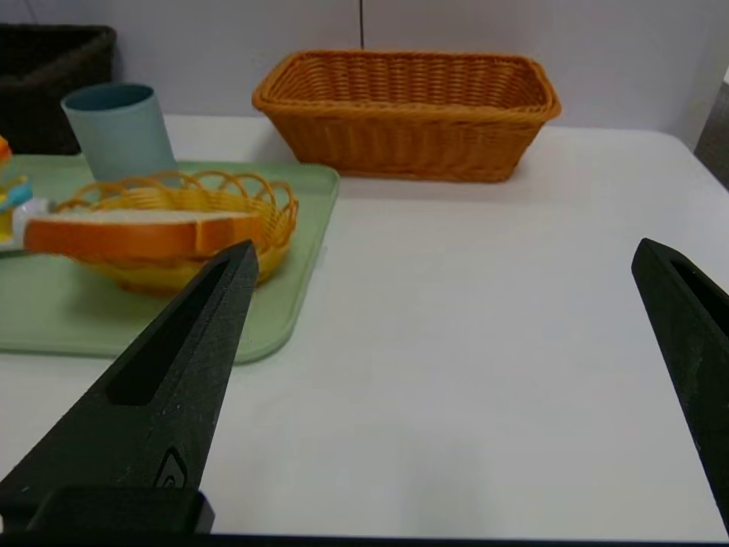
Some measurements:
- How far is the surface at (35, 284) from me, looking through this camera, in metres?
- 0.389 m
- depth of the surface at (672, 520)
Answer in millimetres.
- 227 mm
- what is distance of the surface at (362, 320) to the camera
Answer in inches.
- 13.6 in
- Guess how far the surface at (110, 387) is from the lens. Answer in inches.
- 3.1 in
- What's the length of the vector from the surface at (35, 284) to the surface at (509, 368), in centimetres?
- 35.4 cm
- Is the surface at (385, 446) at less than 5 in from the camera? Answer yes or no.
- No
